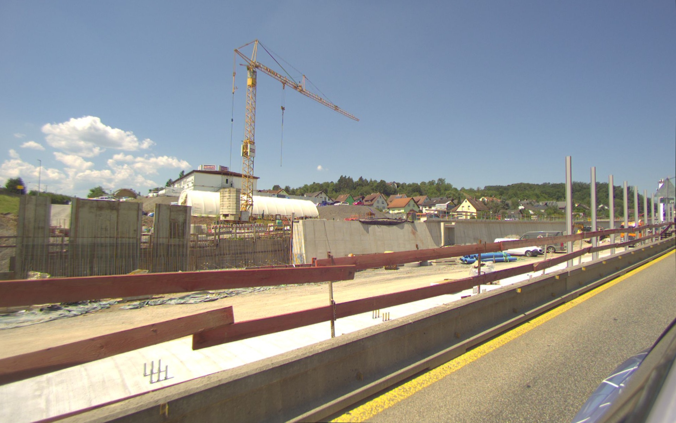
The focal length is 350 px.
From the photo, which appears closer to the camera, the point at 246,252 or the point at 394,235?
the point at 246,252

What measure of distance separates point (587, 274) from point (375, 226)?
1295 inches

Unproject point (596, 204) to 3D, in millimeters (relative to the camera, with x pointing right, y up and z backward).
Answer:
(16379, 142, -21716)

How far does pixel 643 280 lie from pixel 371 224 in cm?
3180

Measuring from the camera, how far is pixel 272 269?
1122 inches

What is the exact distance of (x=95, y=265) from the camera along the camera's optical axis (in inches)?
936

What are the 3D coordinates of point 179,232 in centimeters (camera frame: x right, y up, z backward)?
(-1212, -191, -2743)

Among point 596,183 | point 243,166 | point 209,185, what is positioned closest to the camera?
point 596,183

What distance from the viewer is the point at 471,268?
14.8m

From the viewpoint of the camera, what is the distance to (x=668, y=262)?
10.6 meters

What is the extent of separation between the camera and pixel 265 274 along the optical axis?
23737 millimetres

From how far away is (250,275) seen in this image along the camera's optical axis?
1073 inches

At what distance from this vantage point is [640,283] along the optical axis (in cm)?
748

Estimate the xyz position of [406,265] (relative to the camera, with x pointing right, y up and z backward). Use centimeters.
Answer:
(575, -443, -2767)

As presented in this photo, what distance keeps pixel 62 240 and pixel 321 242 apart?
66.4 feet

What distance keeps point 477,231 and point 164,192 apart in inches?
2319

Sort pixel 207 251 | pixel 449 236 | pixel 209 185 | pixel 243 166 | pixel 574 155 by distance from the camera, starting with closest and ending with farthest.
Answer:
pixel 574 155 < pixel 207 251 < pixel 243 166 < pixel 449 236 < pixel 209 185

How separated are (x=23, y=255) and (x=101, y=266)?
4.18 m

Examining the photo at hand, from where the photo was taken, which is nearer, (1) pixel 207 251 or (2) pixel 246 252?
(1) pixel 207 251

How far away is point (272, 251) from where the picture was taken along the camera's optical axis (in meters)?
34.7

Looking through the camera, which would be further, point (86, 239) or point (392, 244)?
point (392, 244)

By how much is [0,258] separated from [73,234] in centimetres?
565

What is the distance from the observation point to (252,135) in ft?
157
